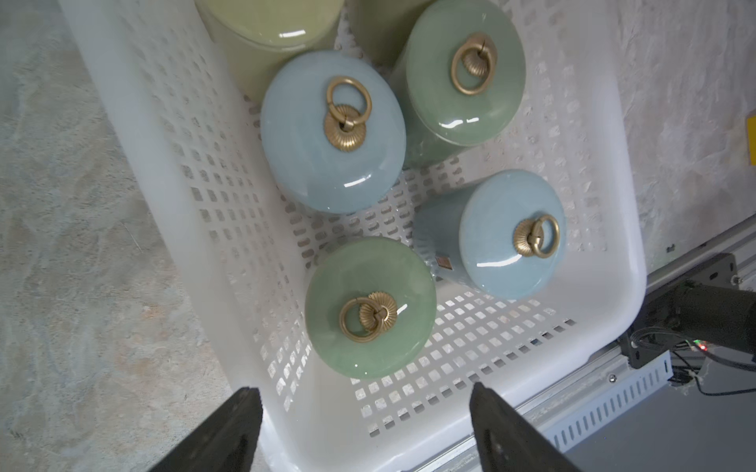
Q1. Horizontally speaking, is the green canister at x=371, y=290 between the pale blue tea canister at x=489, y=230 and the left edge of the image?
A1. Yes

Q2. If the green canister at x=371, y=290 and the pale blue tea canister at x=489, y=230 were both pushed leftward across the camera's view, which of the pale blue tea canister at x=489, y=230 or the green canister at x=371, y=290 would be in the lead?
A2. The green canister

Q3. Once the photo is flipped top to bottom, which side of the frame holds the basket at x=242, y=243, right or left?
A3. Left

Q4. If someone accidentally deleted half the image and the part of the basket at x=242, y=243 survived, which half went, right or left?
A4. Right

